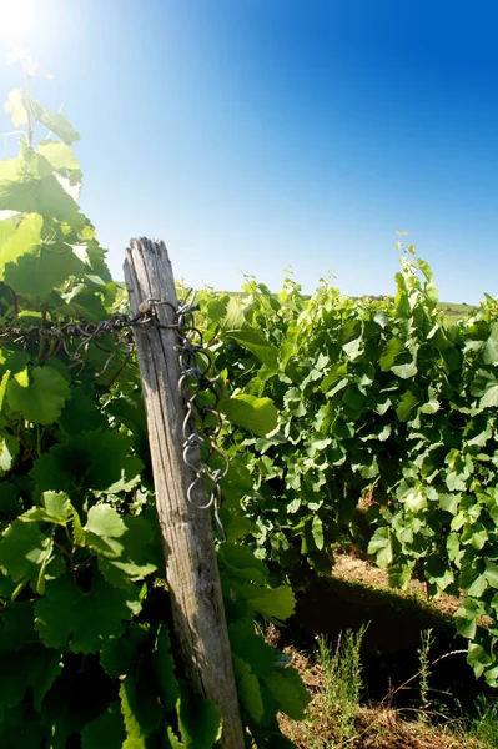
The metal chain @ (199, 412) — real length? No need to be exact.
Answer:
approx. 32 centimetres
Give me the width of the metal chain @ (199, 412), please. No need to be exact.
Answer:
approx. 4 centimetres
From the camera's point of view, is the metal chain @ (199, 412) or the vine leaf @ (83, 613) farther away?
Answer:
the metal chain
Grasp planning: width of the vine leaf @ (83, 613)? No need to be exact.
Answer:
approx. 12 centimetres
